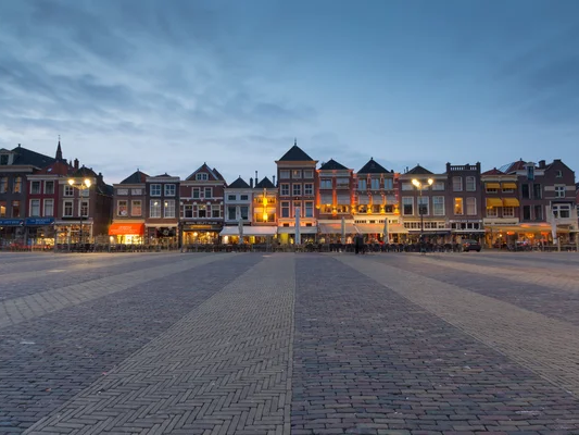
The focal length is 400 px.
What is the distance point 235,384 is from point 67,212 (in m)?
58.6

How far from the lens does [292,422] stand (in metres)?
3.46

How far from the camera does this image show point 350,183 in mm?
52458

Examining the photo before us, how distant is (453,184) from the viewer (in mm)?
52734

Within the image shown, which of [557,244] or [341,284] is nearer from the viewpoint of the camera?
[341,284]

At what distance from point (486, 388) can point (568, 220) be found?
5966 centimetres

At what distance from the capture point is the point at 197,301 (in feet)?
32.2

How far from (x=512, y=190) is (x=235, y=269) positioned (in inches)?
1864

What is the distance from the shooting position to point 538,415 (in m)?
3.51

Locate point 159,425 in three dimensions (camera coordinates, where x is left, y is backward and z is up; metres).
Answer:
(1.11, -3.43, -1.77)

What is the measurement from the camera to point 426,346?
568 cm

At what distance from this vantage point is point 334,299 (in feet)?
32.2

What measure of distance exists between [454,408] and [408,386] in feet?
1.96

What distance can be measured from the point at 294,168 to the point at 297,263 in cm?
3144

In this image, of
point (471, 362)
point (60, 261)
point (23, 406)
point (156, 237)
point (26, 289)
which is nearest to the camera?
point (23, 406)

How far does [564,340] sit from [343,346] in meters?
3.34

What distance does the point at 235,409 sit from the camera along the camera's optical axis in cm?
373

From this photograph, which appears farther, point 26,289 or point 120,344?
point 26,289

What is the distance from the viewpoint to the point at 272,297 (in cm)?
1035

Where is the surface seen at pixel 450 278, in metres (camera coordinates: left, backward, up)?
(-5.82, -14.47, -2.22)

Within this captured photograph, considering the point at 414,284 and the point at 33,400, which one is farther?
the point at 414,284

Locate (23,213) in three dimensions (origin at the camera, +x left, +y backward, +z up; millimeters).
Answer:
(35921, -54533, 511)

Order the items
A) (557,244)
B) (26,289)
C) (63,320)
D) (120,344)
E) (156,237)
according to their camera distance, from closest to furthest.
(120,344) → (63,320) → (26,289) → (557,244) → (156,237)
